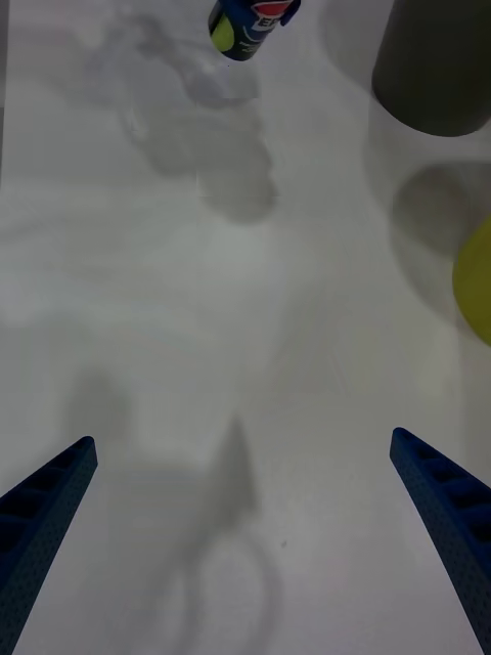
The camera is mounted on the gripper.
How do the spot at pixel [262, 64] and the spot at pixel [16, 390] compare, which is closer to the camera? Reply in plain English. Depth-wise, of the spot at pixel [262, 64] and the spot at pixel [16, 390], the nearer is the spot at pixel [16, 390].
How do the spot at pixel [170, 604] and the spot at pixel [163, 1] compare, which is closer to the camera? Reply in plain English. Depth-wise, of the spot at pixel [170, 604] and the spot at pixel [163, 1], the nearer is the spot at pixel [170, 604].
how far the spot at pixel [163, 1] from the spot at pixel [453, 447]
Reply in plain English. The 3D distance between the spot at pixel [163, 1] and the spot at pixel [453, 447] comes to 23.9 in.
